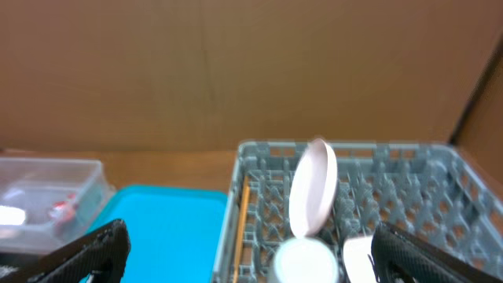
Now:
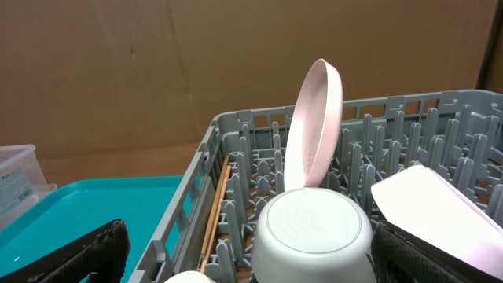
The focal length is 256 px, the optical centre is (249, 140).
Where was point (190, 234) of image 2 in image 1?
[229, 256]
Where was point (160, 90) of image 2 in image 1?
[192, 109]
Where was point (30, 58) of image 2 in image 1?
[83, 76]
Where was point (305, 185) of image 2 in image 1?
[305, 235]
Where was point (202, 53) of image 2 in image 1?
[230, 85]
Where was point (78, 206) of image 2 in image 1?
[136, 208]
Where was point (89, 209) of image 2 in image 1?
[145, 212]
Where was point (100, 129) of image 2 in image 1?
[139, 133]
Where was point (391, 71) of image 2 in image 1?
[386, 111]
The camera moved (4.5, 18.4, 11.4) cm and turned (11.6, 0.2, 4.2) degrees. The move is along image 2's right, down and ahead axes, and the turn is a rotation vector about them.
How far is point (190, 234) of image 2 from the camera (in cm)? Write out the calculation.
Same point in image 1: (229, 256)
Lens distortion: small
Corrected for the turn = (229, 256) rotated by (-11.6, -0.2, -4.2) degrees = (237, 327)
Parallax in y = 327 - 234 = 93 px
Pixels from centre = 327 - 140 = 187 px
Depth = (focal length * move down - pixels from centre * move ahead) / parallax = (256 * 18.4 - 187 * 11.4) / 93 = (4710.4 - 2131.8) / 93 = 2578.6 / 93 = 27.7 cm
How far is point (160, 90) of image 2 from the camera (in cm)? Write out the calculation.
Same point in image 1: (192, 109)
Lens distortion: small
Corrected for the turn = (192, 109) rotated by (-11.6, -0.2, -4.2) degrees = (191, 165)
Parallax in y = 165 - 90 = 75 px
Pixels from centre = 165 - 140 = 25 px
Depth = (focal length * move down - pixels from centre * move ahead) / parallax = (256 * 18.4 - 25 * 11.4) / 75 = (4710.4 - 285) / 75 = 4425.4 / 75 = 59.0 cm
